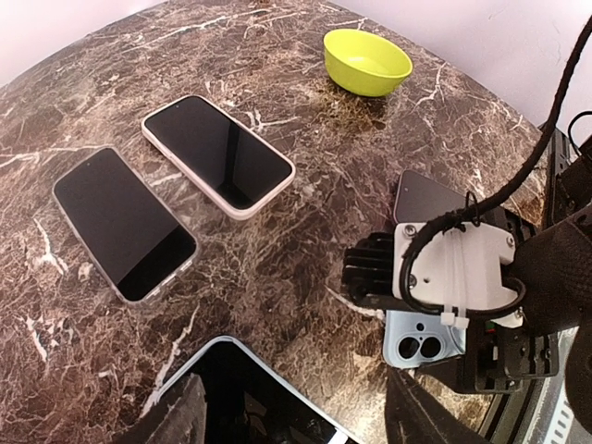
After going 100mm forward, am I still short of the phone case near 239,215? True or false?
=> True.
Estimate the left/right move needed to align the gripper with the phone case near 239,215.
=> Roughly 42mm left.
